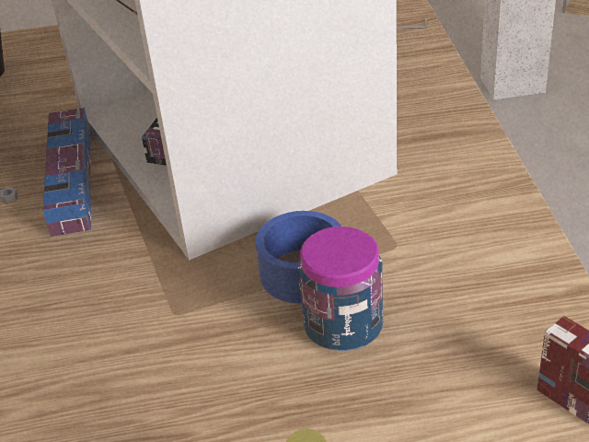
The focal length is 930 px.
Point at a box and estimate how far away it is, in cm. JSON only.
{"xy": [67, 173], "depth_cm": 110.0}
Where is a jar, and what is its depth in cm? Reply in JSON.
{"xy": [341, 288], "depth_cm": 84.7}
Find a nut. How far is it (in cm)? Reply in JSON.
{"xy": [8, 195], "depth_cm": 112.3}
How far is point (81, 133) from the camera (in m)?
1.165
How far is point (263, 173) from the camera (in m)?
1.010
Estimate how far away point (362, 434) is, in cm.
82.2
